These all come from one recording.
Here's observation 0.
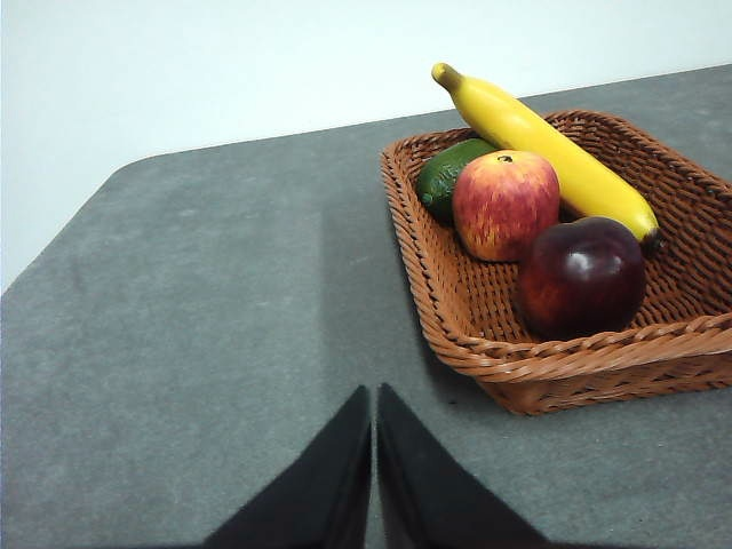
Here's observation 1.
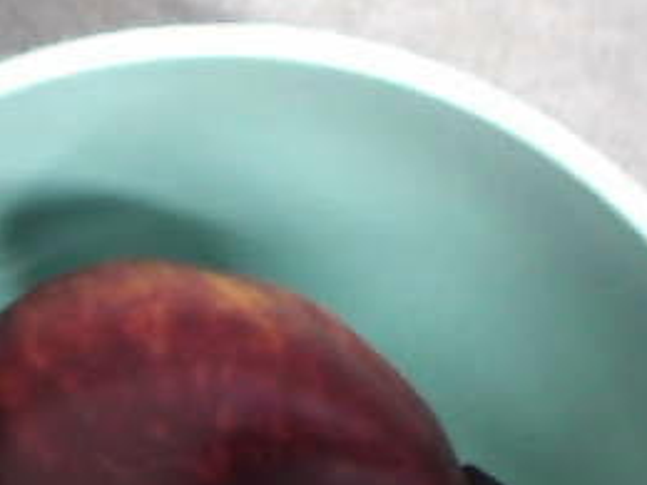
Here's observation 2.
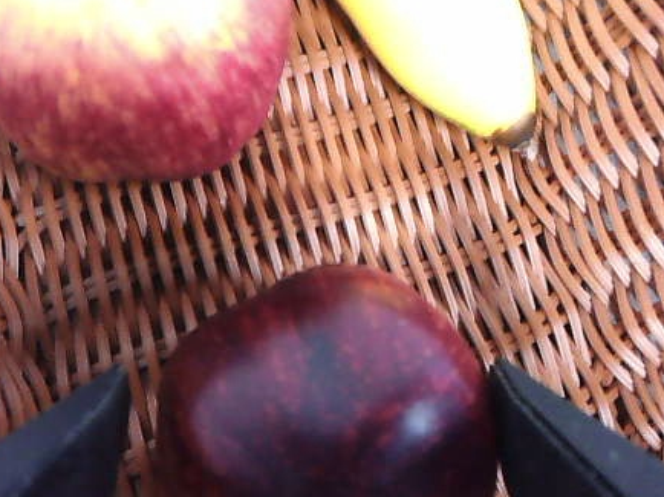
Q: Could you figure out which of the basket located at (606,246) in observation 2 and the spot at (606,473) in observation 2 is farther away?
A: the basket located at (606,246) in observation 2
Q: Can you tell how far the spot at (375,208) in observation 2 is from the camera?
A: 18.3 centimeters
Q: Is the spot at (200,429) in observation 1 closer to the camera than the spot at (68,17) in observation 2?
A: yes
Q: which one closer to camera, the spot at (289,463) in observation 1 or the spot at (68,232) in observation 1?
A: the spot at (289,463) in observation 1
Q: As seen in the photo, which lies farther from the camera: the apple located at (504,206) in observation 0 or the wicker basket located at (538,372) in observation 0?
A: the apple
